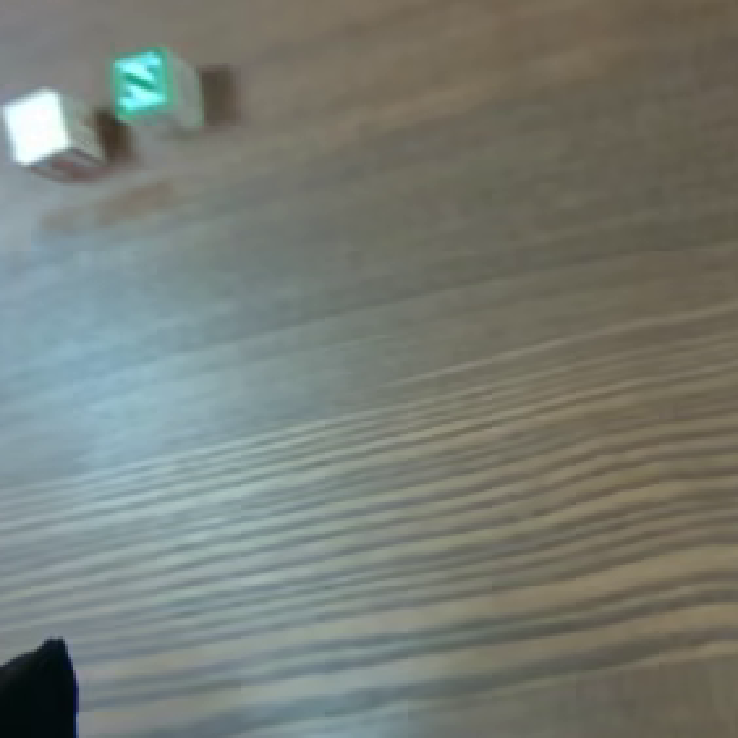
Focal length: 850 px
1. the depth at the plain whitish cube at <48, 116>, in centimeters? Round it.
41
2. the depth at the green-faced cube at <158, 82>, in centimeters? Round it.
40
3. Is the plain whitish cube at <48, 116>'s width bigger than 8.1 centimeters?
No.
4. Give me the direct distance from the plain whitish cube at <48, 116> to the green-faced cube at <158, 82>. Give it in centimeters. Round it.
6
